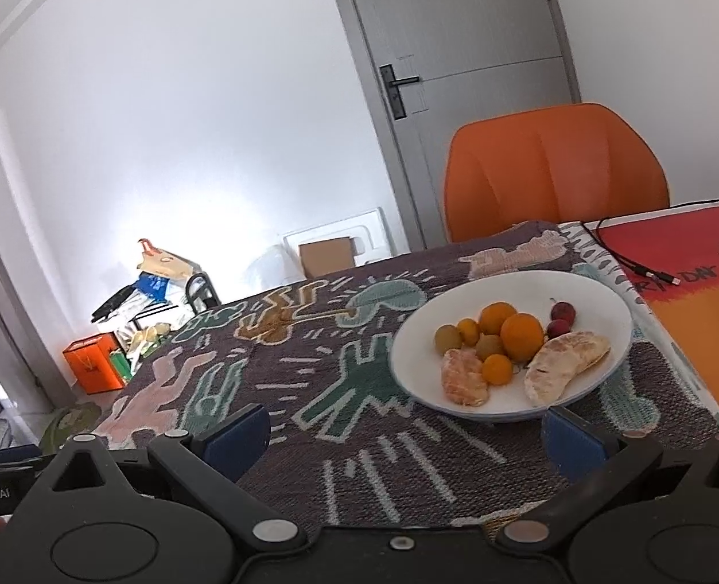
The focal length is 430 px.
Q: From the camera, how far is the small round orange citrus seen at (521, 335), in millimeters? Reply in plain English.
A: From the lens, the small round orange citrus seen at (521, 335) is about 327 mm away.
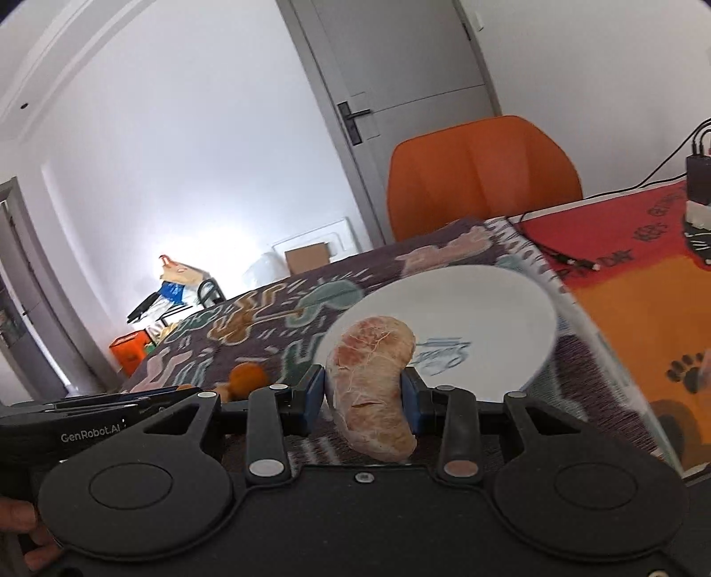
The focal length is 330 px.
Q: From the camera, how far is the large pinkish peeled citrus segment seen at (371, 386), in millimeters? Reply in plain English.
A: From the lens, the large pinkish peeled citrus segment seen at (371, 386) is about 122 mm away.
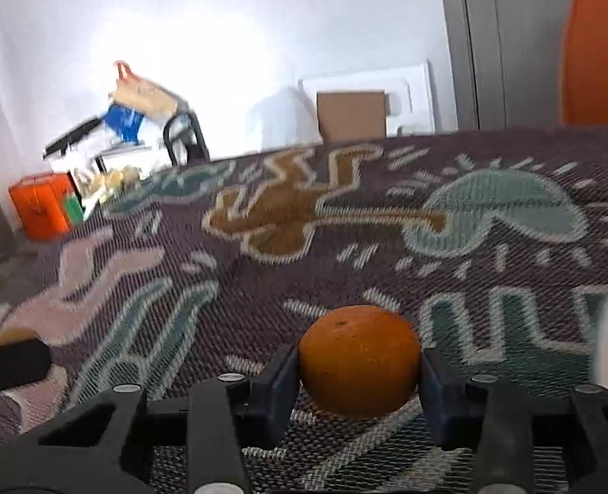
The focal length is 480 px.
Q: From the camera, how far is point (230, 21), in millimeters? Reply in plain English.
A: From the lens, point (230, 21) is about 1613 mm away.
